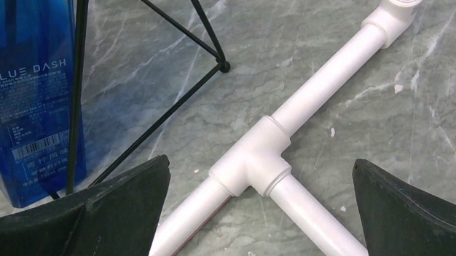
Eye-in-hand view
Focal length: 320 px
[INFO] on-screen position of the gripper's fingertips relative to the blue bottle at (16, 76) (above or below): below
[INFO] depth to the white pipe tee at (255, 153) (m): 0.26
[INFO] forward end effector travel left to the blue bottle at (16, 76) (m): 0.06
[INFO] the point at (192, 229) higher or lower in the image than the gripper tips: lower
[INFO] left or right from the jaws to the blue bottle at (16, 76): left
